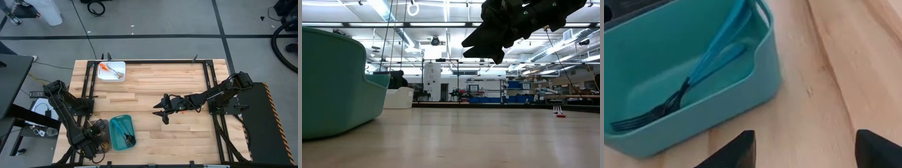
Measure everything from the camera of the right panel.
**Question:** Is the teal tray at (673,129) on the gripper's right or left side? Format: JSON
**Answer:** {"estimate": "left"}

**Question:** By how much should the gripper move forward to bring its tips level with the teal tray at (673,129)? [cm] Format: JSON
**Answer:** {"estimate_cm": 15}

